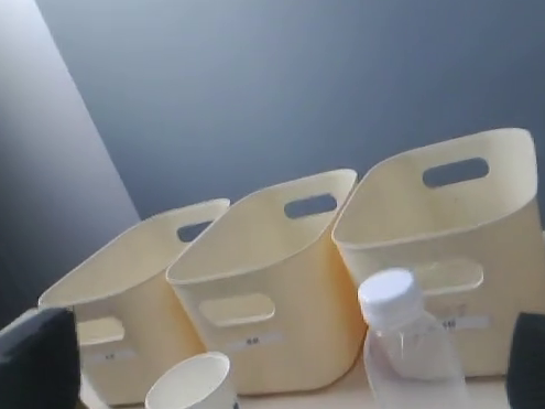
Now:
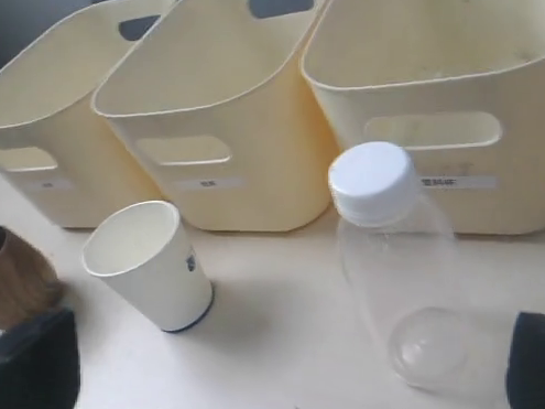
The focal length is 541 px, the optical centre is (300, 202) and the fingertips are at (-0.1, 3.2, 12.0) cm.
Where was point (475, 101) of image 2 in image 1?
[461, 252]
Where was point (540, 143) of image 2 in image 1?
[515, 284]
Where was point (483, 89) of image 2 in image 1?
[467, 241]
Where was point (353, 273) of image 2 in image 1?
[381, 392]
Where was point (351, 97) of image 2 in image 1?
[370, 254]
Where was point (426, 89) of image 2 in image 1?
[425, 243]
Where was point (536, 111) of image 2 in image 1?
[508, 257]
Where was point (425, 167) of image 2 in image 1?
[431, 309]
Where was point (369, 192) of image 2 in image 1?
[387, 296]
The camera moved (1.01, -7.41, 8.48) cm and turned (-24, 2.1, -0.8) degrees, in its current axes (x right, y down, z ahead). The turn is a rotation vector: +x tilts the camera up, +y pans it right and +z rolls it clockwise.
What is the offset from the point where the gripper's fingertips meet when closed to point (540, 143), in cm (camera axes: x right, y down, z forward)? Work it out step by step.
Match in image 1: (515, 284)
Lens distortion: small
Corrected for the turn = (515, 284) rotated by (24, -2.1, 0.8) degrees = (497, 57)
Shift in y = 57 - 143 = -86 px
Pixels from centre = 57 - 202 = -145 px
Depth = (focal length · move down - pixels from centre · move ahead) / shift = (541 · (-7.41) - (-145) · 8.48) / (-86) = (-4008.81 - (-1229.6)) / (-86) = -2779.21 / (-86) = 32.3 cm
Right of the camera = (x - centre x) · depth / focal length = (540 - 300) · 32.3 / 541 = 14.3 cm
Down from the camera = (y - centre y) · depth / focal length = (143 - 202) · 32.3 / 541 = -3.5 cm
From the fingertips = (right, down, depth) - fingertips = (14.3, -3.5, 32.3) - (-0.1, 3.2, 12.0) = (14.4, -6.7, 20.3) cm
Between the fingers? no
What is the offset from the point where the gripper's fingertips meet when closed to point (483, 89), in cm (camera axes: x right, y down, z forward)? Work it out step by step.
Match in image 1: (467, 241)
Lens distortion: small
Corrected for the turn = (467, 241) rotated by (24, -2.1, 0.8) degrees = (456, 10)
Shift in y = 10 - 89 = -79 px
Pixels from centre = 10 - 202 = -192 px
Depth = (focal length · move down - pixels from centre · move ahead) / shift = (541 · (-7.41) - (-192) · 8.48) / (-79) = (-4008.81 - (-1628.16)) / (-79) = -2380.65 / (-79) = 30.1 cm
Right of the camera = (x - centre x) · depth / focal length = (483 - 300) · 30.1 / 541 = 10.2 cm
Down from the camera = (y - centre y) · depth / focal length = (89 - 202) · 30.1 / 541 = -6.3 cm
From the fingertips = (right, down, depth) - fingertips = (10.2, -6.3, 30.1) - (-0.1, 3.2, 12.0) = (10.3, -9.5, 18.1) cm
Between the fingers? no
